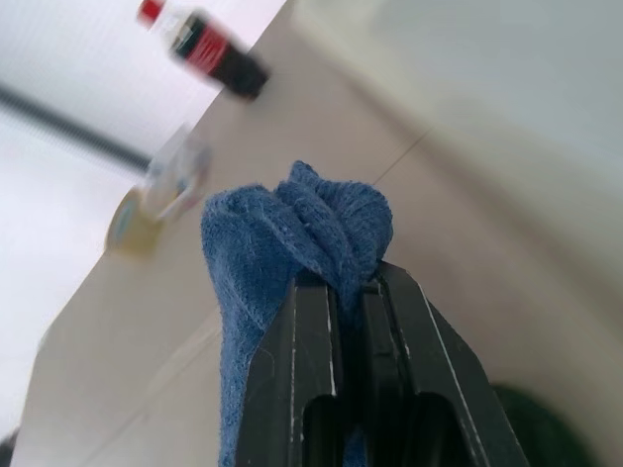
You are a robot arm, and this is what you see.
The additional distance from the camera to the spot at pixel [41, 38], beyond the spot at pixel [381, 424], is 63.6 cm.
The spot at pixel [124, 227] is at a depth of 58.1 cm.
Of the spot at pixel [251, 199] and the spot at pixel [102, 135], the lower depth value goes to the spot at pixel [251, 199].
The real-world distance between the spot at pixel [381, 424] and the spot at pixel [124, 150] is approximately 93.3 cm.
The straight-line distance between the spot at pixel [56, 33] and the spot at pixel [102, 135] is 20.5 cm.
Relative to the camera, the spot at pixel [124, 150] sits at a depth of 86.1 cm.
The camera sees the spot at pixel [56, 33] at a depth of 69.4 cm.
